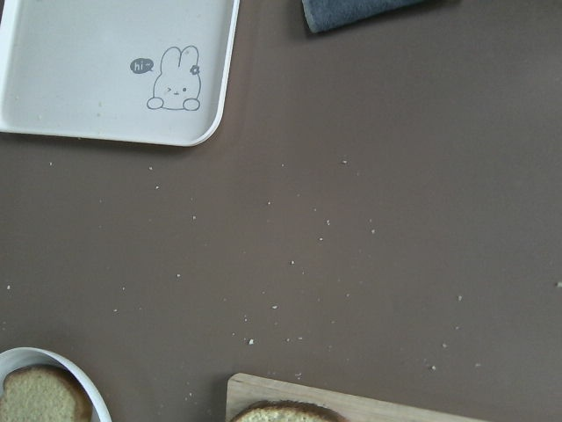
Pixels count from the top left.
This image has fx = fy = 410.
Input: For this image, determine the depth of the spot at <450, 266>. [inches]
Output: 11.5
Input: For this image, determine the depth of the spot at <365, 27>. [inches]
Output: 13.0
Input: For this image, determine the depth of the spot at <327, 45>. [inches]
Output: 13.4
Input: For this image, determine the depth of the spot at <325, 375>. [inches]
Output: 12.5
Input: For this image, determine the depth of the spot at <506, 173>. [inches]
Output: 11.2
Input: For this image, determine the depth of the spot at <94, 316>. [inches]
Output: 15.8
